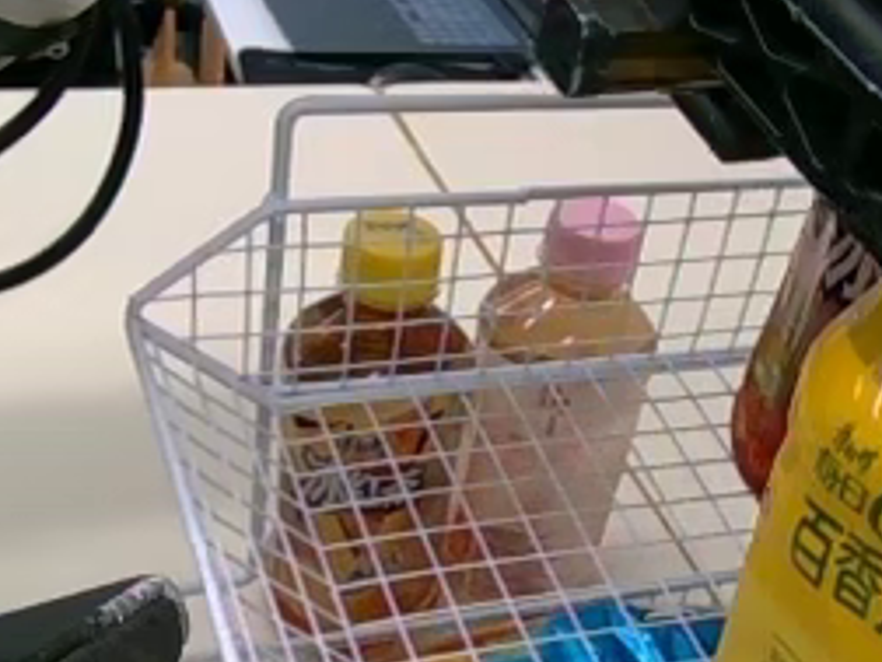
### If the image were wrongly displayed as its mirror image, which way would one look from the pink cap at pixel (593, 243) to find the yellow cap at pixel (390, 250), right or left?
Right.

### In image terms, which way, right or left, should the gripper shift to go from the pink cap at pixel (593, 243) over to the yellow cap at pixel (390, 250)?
Left.

